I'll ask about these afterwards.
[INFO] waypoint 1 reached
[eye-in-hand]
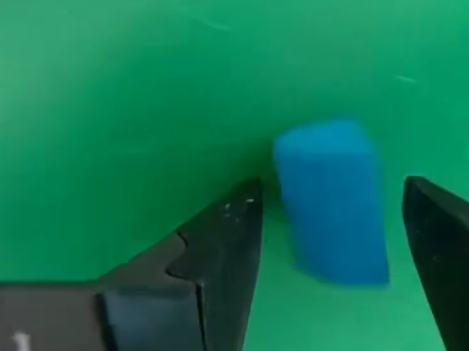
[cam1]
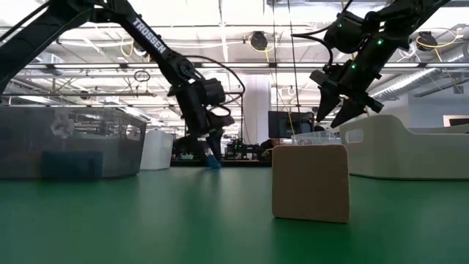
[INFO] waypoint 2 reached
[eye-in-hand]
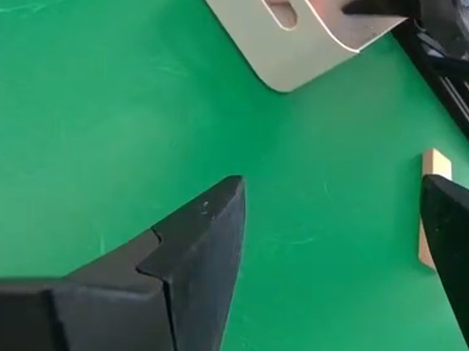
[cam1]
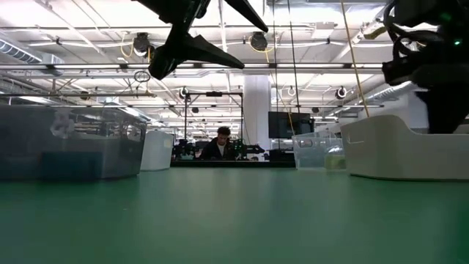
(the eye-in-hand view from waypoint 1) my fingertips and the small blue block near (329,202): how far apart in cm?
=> 1.1 centimetres.
